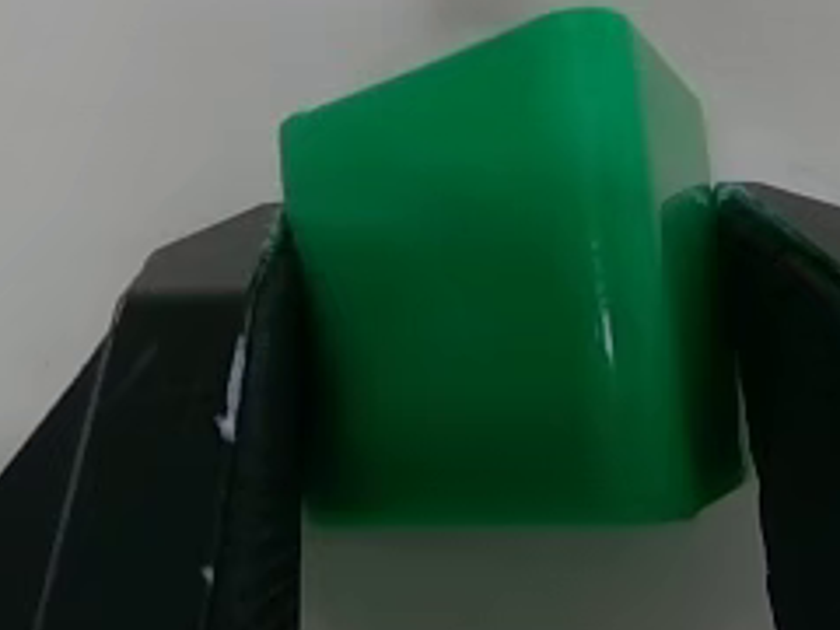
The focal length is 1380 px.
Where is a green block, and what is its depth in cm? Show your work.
Pixel: (502, 239)
Endpoints: (492, 39), (529, 524)
Size in the image = √((529 - 492)² + (524 - 39)²) = 486 px
Physical size ≈ 2.9 cm
Distance from the camera = focal length × physical size / size in the image = 1380 × 2.9 / 486 = 8.2 cm
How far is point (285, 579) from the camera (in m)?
0.079
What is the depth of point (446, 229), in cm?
8.4
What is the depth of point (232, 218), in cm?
9.3
